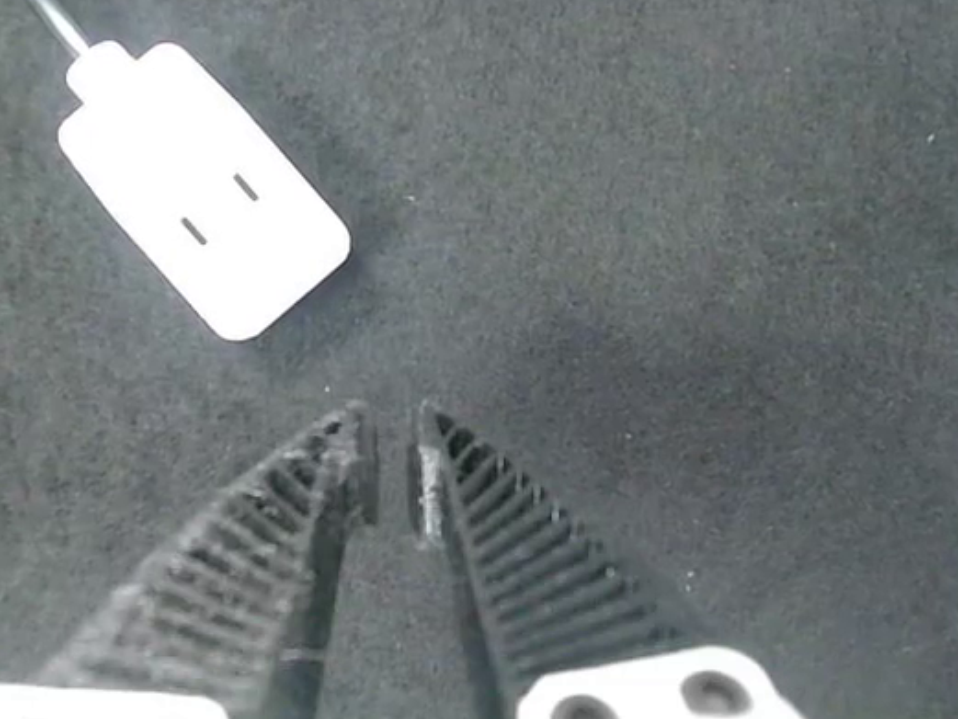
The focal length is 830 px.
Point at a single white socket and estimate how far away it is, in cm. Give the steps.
Pixel: (208, 214)
Endpoints: (62, 153), (182, 47)
Size in pixels = √((182 - 62)² + (153 - 47)²) = 160 px
Real size ≈ 2.9 cm
Depth = focal length × real size / size in pixels = 830 × 2.9 / 160 = 15.0 cm
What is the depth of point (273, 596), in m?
0.09
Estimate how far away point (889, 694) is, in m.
0.19
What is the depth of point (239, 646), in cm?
8.6
